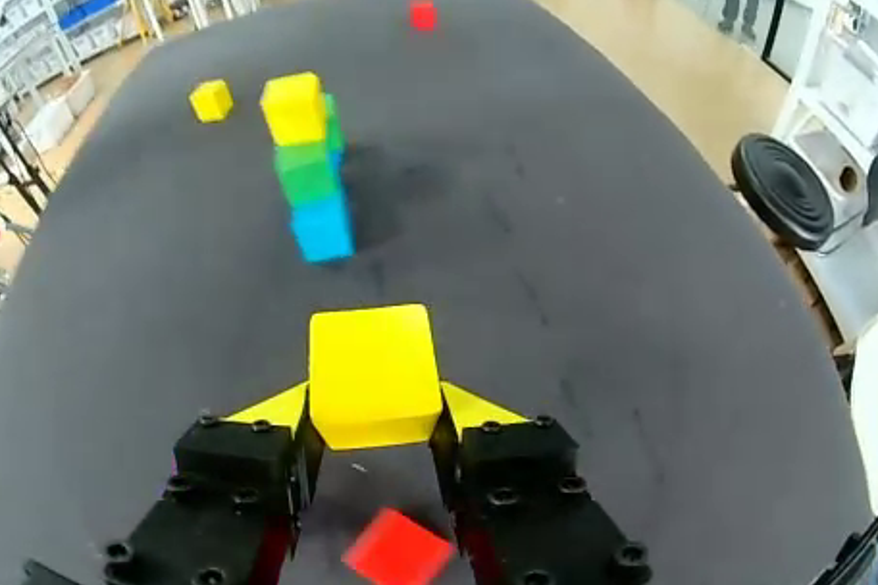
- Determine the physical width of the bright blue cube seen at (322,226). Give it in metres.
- around 0.03 metres
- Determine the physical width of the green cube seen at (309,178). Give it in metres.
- around 0.03 metres
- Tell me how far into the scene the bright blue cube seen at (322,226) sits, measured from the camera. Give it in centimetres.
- around 24 centimetres
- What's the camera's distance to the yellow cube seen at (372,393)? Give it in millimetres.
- around 92 millimetres
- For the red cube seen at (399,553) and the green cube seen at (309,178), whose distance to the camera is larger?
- the green cube
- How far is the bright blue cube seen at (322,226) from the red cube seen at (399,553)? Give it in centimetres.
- around 18 centimetres
